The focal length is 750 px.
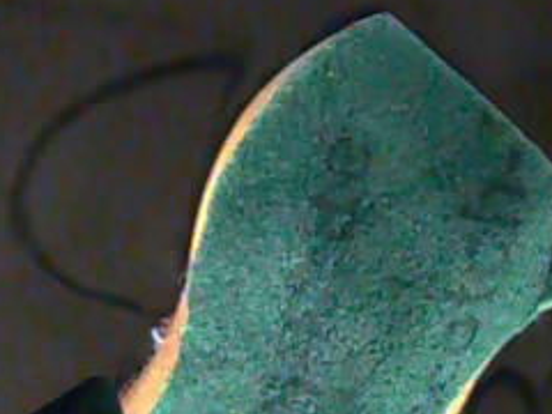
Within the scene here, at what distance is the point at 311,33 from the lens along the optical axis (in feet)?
0.495

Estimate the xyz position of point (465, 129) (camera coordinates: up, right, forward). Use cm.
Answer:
(1.4, 3.5, 13.3)

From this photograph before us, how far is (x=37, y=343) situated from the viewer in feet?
0.562

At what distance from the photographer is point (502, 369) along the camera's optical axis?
6.27 inches

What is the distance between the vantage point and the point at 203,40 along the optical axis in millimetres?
154

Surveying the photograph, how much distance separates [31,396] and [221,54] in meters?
0.083

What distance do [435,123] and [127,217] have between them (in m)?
0.068

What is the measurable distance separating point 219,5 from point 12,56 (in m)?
0.042

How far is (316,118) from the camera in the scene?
0.137 meters

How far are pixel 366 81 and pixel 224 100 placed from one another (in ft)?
0.110

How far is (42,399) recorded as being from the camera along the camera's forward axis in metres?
0.174

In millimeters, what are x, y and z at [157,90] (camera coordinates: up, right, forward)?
(24, -23, 157)

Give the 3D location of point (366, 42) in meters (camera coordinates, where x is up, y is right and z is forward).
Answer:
(0.030, 0.017, 0.135)

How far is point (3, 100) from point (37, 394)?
62mm

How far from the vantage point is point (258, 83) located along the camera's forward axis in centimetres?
15.4

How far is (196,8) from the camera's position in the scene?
153 mm

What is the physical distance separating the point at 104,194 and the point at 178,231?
0.017m

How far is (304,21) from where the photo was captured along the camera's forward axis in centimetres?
15.1
